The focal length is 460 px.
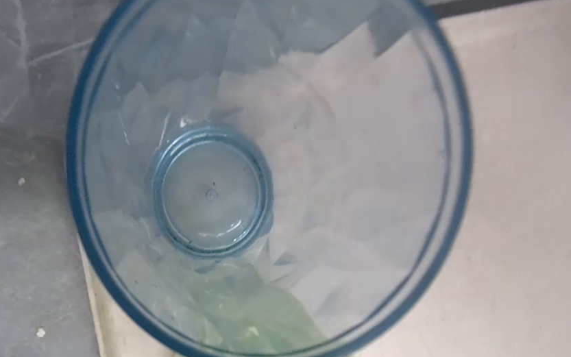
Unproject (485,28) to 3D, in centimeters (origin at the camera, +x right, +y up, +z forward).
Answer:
(9.2, 6.4, 26.9)

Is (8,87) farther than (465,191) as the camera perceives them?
Yes

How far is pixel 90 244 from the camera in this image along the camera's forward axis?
0.088m

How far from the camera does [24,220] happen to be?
212 millimetres

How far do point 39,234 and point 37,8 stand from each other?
10.3cm

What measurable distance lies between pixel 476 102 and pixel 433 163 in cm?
17.2

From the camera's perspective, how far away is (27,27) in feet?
0.721

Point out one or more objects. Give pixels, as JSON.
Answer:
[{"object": "blue glass", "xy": [264, 153]}]

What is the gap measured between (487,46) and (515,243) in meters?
0.094

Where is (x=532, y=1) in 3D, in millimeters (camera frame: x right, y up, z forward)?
(116, 77, 282)

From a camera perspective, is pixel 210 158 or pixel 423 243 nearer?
pixel 423 243

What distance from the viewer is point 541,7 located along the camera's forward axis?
0.272 metres

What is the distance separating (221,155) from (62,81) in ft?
0.284

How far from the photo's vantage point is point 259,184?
239mm

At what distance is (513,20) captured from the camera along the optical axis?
272 millimetres

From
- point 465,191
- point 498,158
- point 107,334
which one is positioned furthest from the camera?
point 498,158

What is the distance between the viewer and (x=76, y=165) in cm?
8.9

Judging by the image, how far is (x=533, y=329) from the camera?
27.2cm
